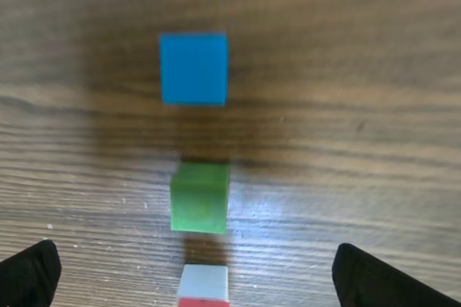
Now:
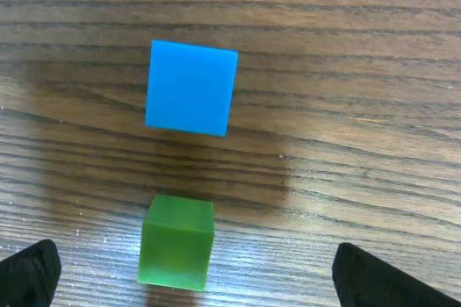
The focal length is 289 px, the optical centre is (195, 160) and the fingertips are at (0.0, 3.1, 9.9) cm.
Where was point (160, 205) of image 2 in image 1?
[184, 171]
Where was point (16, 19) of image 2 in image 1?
[60, 37]
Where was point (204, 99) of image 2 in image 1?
[204, 76]
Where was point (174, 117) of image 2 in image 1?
[184, 93]
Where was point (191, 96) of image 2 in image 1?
[194, 75]
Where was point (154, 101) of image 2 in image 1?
[168, 85]
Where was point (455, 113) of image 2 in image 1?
[438, 63]
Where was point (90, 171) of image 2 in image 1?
[130, 149]
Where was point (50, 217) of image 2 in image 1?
[102, 190]
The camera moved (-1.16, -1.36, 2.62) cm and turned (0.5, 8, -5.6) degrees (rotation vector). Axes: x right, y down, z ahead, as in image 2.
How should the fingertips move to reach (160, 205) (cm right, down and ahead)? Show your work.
Match in image 1: (184, 171)
Lens distortion: small
Without the rotation = (184, 171) rotated by (-0.5, -8, 5.6) degrees = (142, 171)
Disparity in y = 171 - 205 = -34 px
Pixels from centre = 171 - 160 = 11 px
Depth = (focal length * move down - pixels from centre * move ahead) / disparity = (289 * (-1.36) - 11 * 2.62) / (-34) = (-393.04 - 28.82) / (-34) = -421.86 / (-34) = 12.4 cm
Right of the camera = (x - centre x) * depth / focal length = (160 - 195) * 12.4 / 289 = -1.5 cm
Down from the camera = (y - centre y) * depth / focal length = (205 - 160) * 12.4 / 289 = 1.9 cm
Offset = (right, down, depth) - fingertips = (-1.5, 1.9, 12.4) - (0.0, 3.1, 9.9) = (-1.5, -1.2, 2.5) cm
Is that point where the fingertips would close? no
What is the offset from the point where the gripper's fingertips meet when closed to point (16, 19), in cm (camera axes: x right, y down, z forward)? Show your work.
Match in image 1: (60, 37)
Lens distortion: small
Without the rotation = (60, 37) rotated by (-0.5, -8, 5.6) degrees = (22, 15)
Disparity in x = 22 - 16 = 6 px, too small to triangulate
Estimated depth ≈ 10.7 cm
Right of the camera = (x - centre x) * depth / focal length = (16 - 195) * 10.7 / 289 = -6.6 cm
Down from the camera = (y - centre y) * depth / focal length = (19 - 160) * 10.7 / 289 = -5.2 cm
Offset = (right, down, depth) - fingertips = (-6.6, -5.2, 10.7) - (0.0, 3.1, 9.9) = (-6.6, -8.3, 0.8) cm
Is that point where the fingertips would close? no
